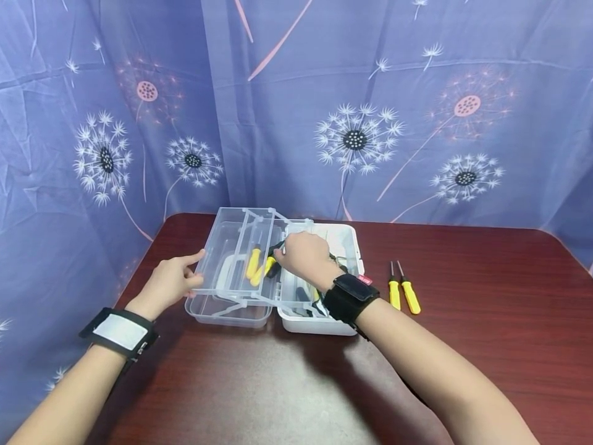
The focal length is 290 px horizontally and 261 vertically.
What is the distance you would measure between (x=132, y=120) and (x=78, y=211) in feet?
0.834

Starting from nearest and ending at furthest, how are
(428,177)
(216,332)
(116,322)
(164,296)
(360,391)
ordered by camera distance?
(116,322) < (164,296) < (360,391) < (216,332) < (428,177)

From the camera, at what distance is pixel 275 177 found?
2.283 ft

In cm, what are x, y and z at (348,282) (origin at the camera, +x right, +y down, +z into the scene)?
(7.0, 9.0, 40.8)

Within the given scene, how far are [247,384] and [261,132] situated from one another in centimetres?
51.2

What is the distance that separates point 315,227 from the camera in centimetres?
68.1

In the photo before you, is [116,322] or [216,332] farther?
[216,332]

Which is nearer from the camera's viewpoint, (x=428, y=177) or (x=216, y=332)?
(x=216, y=332)

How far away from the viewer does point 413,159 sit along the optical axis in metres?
0.657

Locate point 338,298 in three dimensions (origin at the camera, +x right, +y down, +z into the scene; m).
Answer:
(0.056, 0.112, 0.400)

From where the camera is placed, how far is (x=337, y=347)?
1.737 feet

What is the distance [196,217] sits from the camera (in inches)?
31.48

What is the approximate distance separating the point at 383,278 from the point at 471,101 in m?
0.407

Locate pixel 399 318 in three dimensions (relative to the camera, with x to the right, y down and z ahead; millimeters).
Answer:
(123, 129, 369)

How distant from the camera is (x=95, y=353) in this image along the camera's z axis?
1.125 feet

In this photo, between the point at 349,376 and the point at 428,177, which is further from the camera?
the point at 428,177

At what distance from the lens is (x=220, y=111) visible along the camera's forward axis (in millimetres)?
564

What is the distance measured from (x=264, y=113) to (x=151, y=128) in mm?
253

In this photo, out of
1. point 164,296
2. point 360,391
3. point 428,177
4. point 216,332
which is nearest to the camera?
point 164,296

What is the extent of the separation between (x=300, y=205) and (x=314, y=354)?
394 mm

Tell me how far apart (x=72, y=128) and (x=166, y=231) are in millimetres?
390

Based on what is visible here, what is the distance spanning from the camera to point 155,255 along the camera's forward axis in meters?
0.678

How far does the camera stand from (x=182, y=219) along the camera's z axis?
0.777 metres
